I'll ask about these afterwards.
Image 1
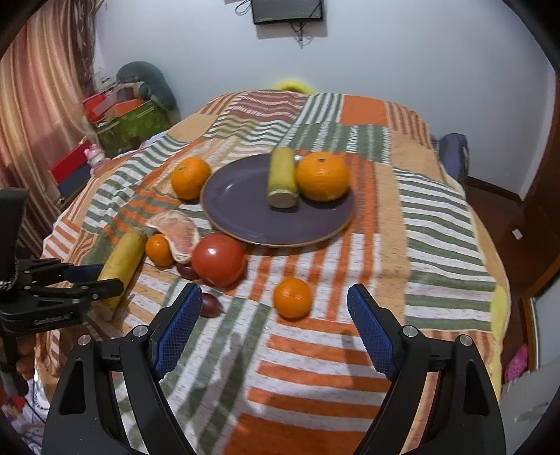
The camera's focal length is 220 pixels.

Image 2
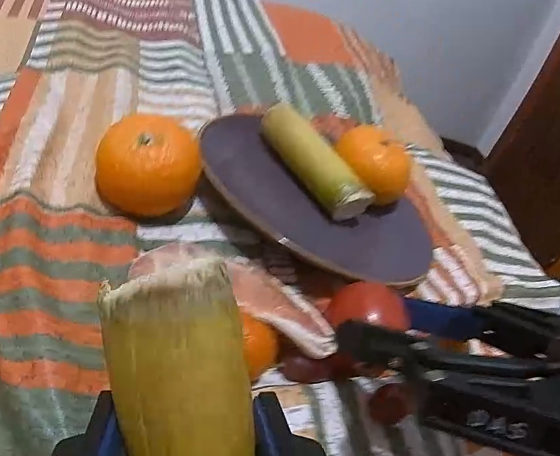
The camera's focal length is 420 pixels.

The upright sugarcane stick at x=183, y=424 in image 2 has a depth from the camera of 8.4cm.
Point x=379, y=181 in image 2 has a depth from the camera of 31.1cm.
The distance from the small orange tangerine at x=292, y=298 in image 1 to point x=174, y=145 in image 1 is 42.7cm.
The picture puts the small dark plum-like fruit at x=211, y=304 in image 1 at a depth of 16.9cm.
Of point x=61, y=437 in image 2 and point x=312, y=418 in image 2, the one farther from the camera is point x=312, y=418 in image 2.
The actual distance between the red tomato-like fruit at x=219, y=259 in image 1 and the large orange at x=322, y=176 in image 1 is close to 14.3cm.
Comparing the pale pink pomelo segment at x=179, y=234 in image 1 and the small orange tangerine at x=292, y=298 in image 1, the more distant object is the pale pink pomelo segment.
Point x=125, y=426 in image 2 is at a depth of 8.6cm.
